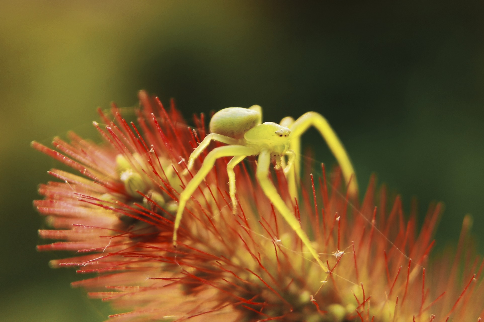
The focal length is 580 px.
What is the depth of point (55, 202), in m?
0.052
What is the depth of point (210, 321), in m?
0.057
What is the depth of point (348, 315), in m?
0.052
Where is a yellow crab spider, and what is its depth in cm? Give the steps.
Pixel: (266, 148)
Opposite edges: (190, 155), (350, 161)
Size in pixels = √((350 - 190)² + (161 - 155)²) = 160 px
Physical size ≈ 1.4 cm
Depth = focal length · physical size / size in pixels = 580 · 1.4 / 160 = 5.1 cm
